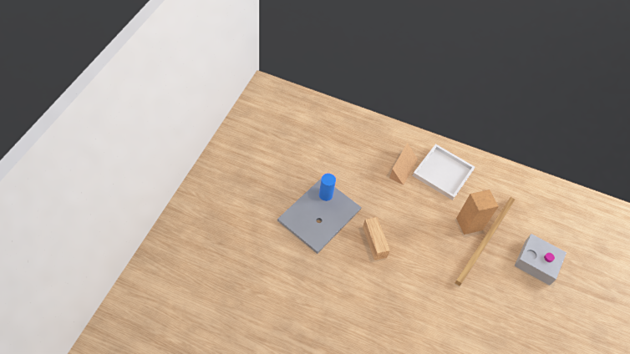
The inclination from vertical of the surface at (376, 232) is 90 degrees.
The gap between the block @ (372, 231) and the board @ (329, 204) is 29 mm.
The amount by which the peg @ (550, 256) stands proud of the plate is 8 mm.
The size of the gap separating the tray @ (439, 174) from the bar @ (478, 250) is 98 mm.
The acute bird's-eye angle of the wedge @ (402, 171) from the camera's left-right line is 61 degrees.
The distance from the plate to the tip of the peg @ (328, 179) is 62 mm.
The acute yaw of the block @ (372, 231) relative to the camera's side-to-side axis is 75 degrees.
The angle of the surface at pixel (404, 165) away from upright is 43 degrees.
